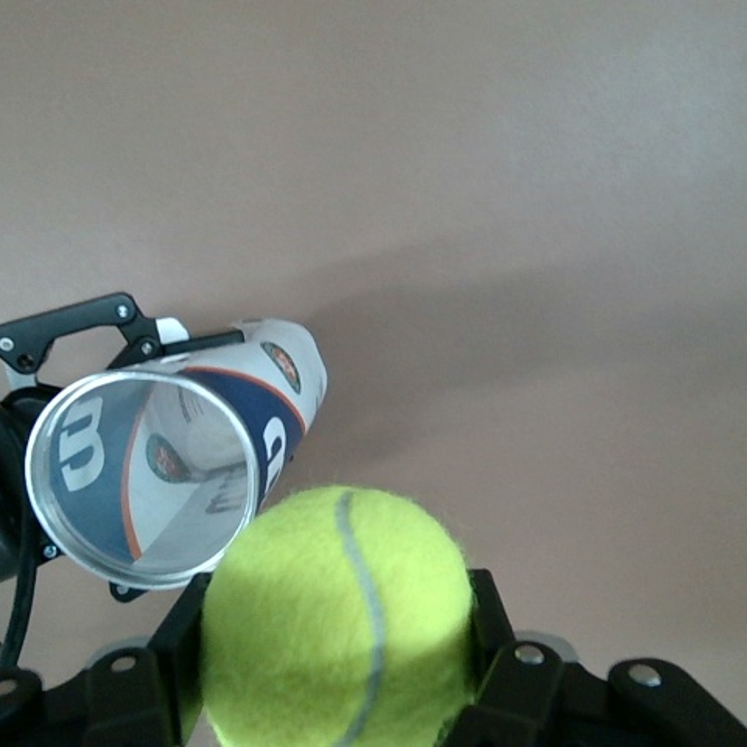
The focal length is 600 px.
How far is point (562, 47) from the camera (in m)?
0.395
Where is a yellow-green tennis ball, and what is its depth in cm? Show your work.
Position in the image: (340, 615)
Edges: (203, 616), (470, 616)
Size in the image = 470 − 203 = 267 px
Real size ≈ 5.9 cm
Distance = focal length × real size / size in the image = 600 × 5.9 / 267 = 13.3 cm
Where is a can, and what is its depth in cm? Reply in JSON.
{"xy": [162, 475], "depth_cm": 27.0}
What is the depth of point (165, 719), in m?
0.092
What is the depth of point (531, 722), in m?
0.088
